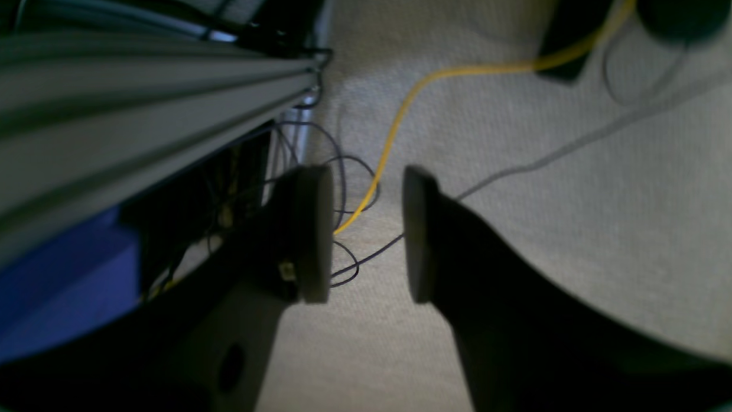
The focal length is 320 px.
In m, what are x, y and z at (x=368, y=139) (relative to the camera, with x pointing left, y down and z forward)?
(-0.004, -0.125, 0.613)

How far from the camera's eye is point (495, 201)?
671 mm

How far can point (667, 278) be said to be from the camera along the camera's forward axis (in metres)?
0.762

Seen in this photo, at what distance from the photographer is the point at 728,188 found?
665 millimetres

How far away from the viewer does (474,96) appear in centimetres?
58.2

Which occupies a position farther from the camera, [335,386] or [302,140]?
[335,386]

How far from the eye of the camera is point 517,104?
589 mm

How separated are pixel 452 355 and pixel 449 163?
543mm

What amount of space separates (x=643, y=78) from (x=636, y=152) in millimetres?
141

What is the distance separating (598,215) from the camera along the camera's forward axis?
2.255 ft

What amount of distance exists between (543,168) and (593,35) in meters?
0.235

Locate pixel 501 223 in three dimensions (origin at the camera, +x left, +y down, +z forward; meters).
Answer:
(-0.291, 0.038, 0.694)

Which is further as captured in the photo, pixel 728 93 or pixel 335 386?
pixel 335 386

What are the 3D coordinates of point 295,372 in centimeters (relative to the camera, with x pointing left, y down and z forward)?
(19.7, 46.2, 89.8)

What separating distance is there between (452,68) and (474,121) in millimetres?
103

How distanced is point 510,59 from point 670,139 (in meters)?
0.366

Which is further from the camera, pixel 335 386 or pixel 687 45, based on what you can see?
pixel 335 386

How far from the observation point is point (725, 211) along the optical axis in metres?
0.688

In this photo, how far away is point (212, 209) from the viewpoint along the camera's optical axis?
0.605 metres

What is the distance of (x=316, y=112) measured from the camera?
591 millimetres

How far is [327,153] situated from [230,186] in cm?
18.9
